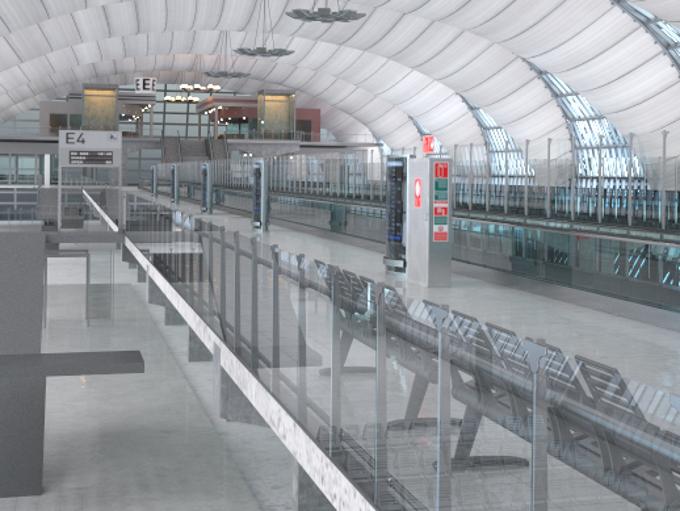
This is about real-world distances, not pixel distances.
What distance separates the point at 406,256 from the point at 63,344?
29.5 metres

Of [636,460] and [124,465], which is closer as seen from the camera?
[636,460]

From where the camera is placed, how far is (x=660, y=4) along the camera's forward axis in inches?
2038

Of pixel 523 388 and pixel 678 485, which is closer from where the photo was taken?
pixel 678 485

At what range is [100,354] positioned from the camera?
23812 millimetres

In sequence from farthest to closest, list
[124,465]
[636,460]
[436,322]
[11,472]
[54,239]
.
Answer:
[54,239] > [124,465] > [11,472] > [436,322] > [636,460]

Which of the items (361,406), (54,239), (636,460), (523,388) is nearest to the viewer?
(636,460)

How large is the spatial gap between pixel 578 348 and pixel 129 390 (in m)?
26.5

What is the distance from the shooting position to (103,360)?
2300cm

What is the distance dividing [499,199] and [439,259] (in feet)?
17.5

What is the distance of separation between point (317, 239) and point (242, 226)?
6734 mm

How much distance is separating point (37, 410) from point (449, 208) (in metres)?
14.4

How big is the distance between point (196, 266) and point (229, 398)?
7.77ft

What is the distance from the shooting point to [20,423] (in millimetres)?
26698

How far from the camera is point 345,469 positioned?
622 cm

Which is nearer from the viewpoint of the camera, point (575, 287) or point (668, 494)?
point (668, 494)

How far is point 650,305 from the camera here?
12.5 m

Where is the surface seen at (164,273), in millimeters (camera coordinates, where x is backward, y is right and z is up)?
(-17528, -2581, -259)

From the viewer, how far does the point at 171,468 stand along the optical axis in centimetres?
2643

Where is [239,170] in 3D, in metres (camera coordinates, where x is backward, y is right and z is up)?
(-53.82, -4.59, 3.94)

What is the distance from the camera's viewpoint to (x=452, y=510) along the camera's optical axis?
450 centimetres

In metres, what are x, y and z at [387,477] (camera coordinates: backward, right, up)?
(-5.40, 0.22, -1.01)

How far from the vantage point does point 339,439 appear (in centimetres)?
636
